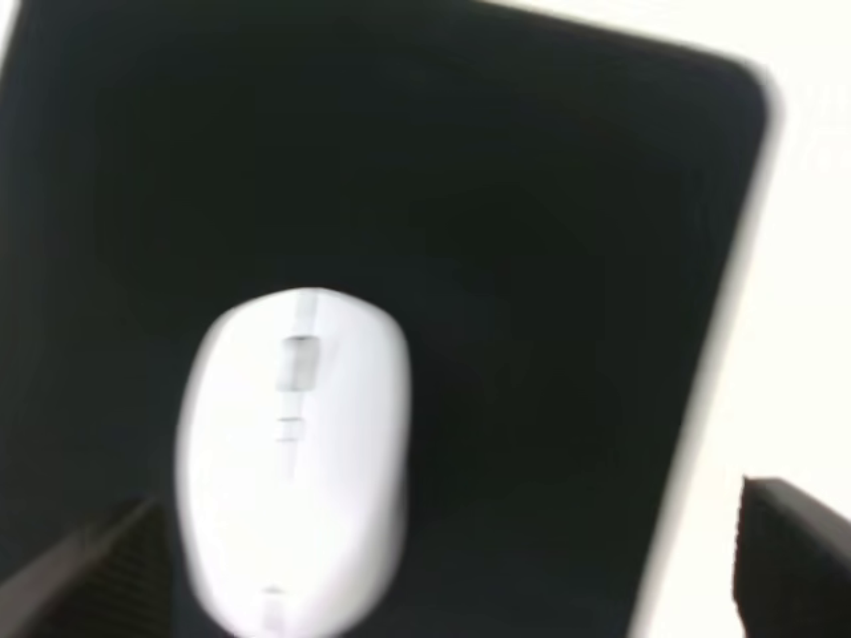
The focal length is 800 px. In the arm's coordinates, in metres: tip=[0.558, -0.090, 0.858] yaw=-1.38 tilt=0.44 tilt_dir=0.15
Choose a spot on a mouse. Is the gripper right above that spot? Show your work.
Mouse: at (290, 448)
Going straight down, the gripper lands at: (429, 442)
Offset right in the picture ≈ -0.040 m
Offset up in the picture ≈ 0.001 m
Picture right, in the arm's axes = (cos(yaw), sin(yaw)) = (cos(-1.38), sin(-1.38)) = (0.190, -0.982)
Picture up, in the arm's axes = (-sin(yaw), cos(yaw)) = (0.982, 0.190)
Move = offset right × picture right + offset up × picture up = -0.040 × (0.190, -0.982) + 0.001 × (0.982, 0.190) = (-0.007, 0.039) m
Target = tip + move = (0.558, -0.090) + (-0.007, 0.039) = (0.551, -0.051) m
Distance to move = √((-0.007)² + 0.039²) = 0.040 m
Lined up (within 0.02 m)? 0.040 ≥ 0.02, so no
